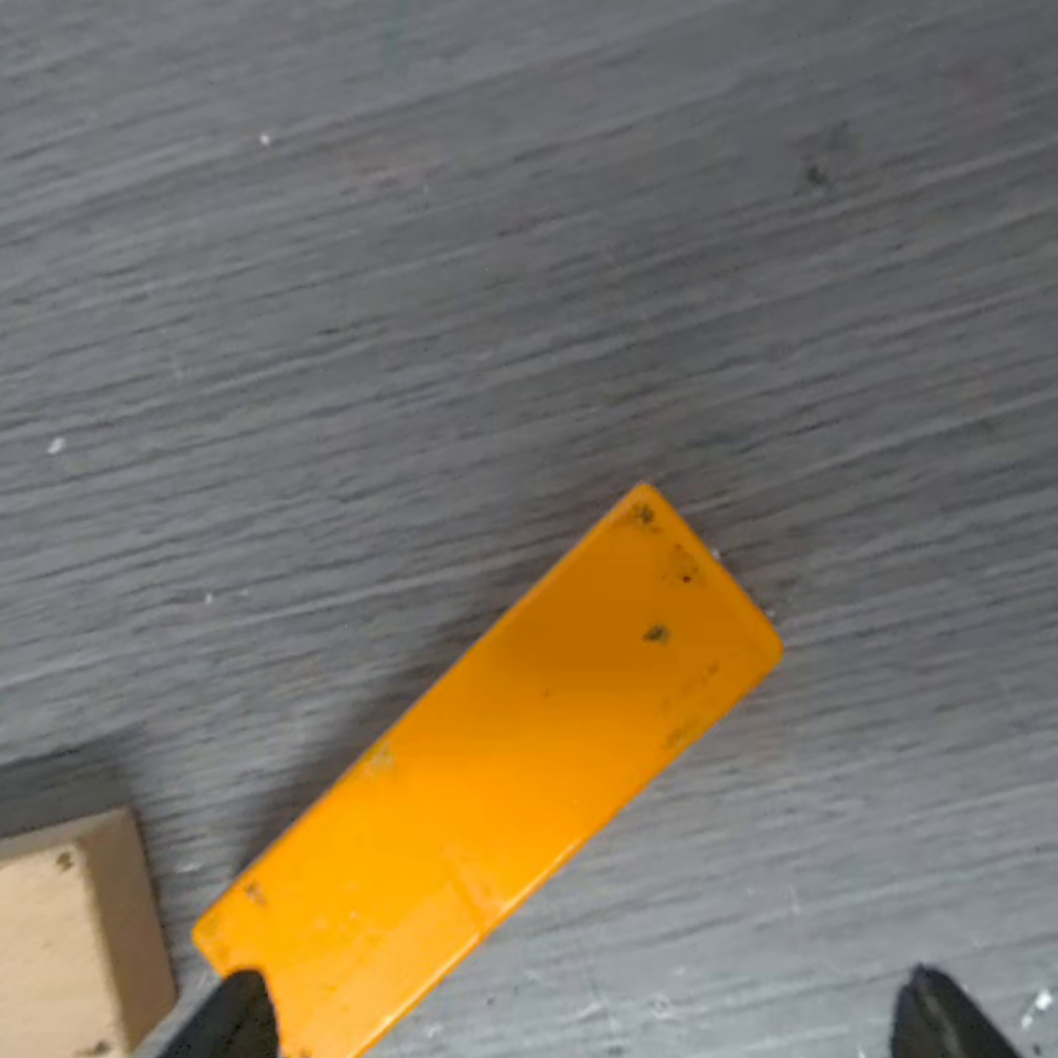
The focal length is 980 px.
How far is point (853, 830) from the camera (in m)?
0.142
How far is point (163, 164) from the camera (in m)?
0.156
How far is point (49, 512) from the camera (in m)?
0.157
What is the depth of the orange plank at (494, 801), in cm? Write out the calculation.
Real size ≈ 2.8 cm
Edges: (409, 711), (558, 869)
Apparent size = sqrt((558 - 409)^2 + (869 - 711)^2) = 217 px
Depth = focal length * real size / apparent size = 980 * 2.8 / 217 = 12.6 cm
